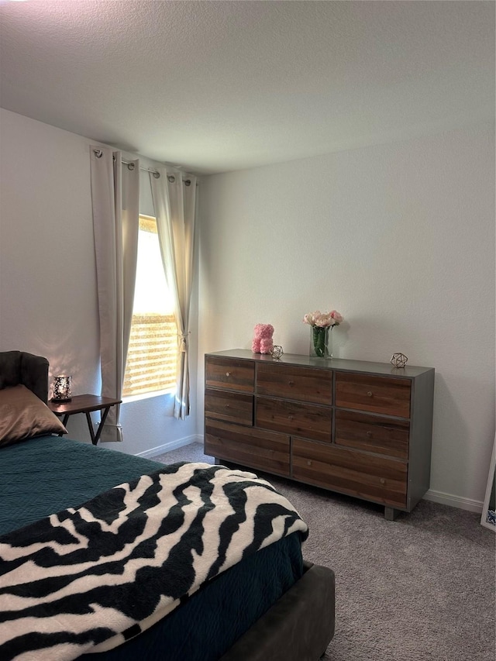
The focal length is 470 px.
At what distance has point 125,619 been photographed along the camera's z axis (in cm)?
116

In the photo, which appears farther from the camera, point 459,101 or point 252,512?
point 459,101

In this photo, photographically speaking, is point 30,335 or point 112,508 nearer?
point 112,508

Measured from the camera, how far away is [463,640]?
201 centimetres

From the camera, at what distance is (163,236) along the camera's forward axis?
4.14 meters

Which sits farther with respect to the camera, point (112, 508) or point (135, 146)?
point (135, 146)

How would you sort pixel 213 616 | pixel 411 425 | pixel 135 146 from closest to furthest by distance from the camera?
pixel 213 616
pixel 411 425
pixel 135 146

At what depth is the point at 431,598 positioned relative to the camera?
228cm

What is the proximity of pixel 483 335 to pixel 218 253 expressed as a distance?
2388mm

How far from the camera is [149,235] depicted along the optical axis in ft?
13.7

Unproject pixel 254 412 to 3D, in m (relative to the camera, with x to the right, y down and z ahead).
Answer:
(0.05, 0.64, 3.66)

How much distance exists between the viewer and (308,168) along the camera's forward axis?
153 inches

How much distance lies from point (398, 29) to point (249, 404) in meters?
2.57

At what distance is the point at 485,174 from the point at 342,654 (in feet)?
9.47

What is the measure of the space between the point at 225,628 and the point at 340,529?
65.2 inches

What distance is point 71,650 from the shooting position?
3.48 ft

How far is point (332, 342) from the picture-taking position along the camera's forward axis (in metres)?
3.81

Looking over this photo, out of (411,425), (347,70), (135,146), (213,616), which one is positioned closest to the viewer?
(213,616)

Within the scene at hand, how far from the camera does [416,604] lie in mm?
2236

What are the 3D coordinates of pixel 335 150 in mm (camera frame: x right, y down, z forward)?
(687, -1404, 3701)

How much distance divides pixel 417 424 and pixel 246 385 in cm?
130

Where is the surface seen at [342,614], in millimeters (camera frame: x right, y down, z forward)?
(428, 1293, 2154)

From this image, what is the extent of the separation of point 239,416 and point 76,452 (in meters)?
1.60
